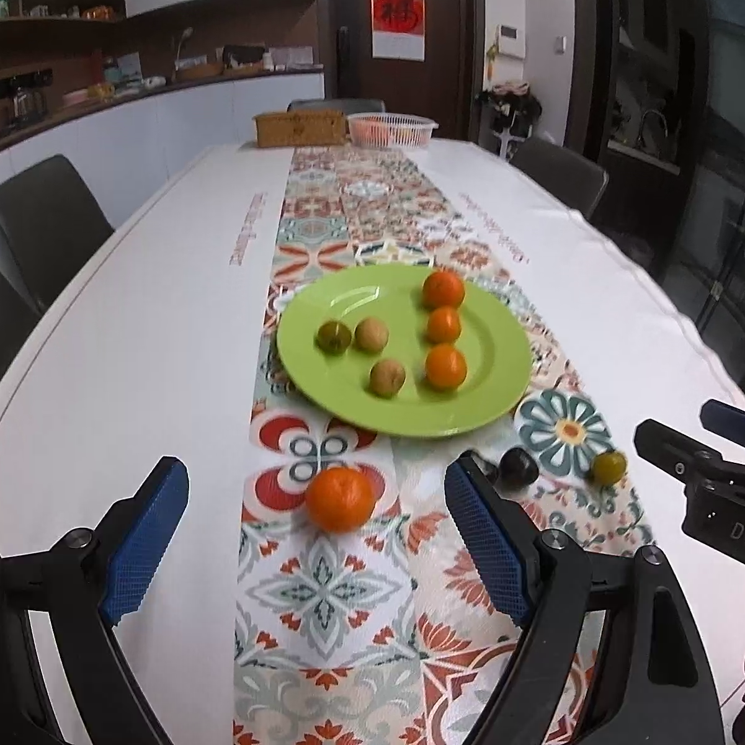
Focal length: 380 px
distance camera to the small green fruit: 20.4 centimeters
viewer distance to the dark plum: 21.5 centimeters
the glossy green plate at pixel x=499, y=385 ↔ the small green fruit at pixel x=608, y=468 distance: 11.0 centimeters
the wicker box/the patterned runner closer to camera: the patterned runner
